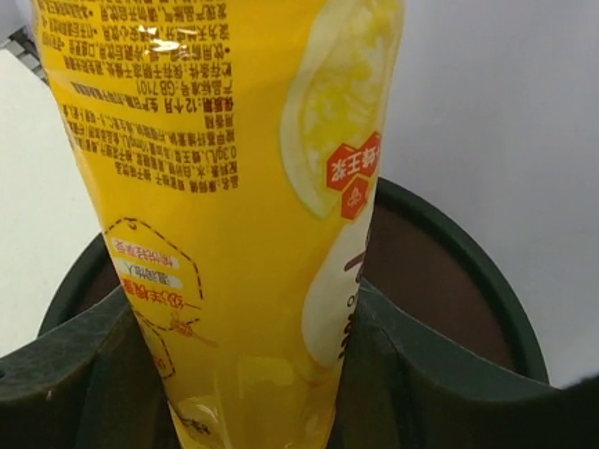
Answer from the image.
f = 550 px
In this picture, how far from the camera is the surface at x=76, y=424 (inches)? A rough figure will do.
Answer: 3 inches
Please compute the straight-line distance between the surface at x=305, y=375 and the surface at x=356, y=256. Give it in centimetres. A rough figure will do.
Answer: 3 centimetres
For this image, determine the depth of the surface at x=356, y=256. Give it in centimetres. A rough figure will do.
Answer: 10 centimetres
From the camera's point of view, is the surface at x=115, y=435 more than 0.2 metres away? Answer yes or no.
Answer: No
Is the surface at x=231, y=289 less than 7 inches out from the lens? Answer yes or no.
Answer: Yes
